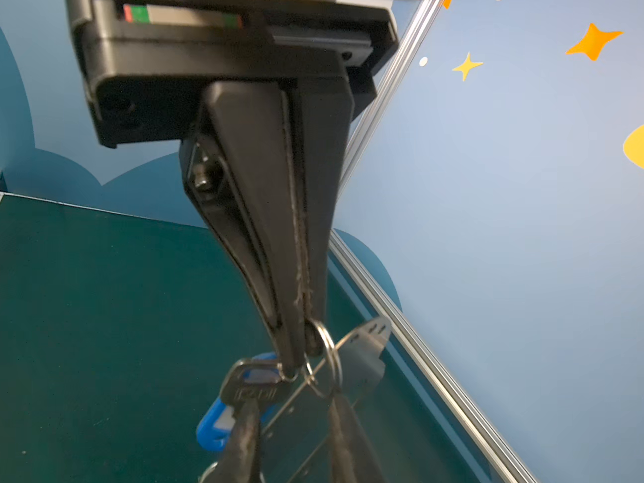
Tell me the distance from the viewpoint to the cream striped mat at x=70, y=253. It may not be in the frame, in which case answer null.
null
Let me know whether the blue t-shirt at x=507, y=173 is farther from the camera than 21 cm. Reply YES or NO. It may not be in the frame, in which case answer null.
null
At what distance from the camera does the green mat at x=68, y=336 appear? It may not be in the frame, in which case answer null.
40.3 cm
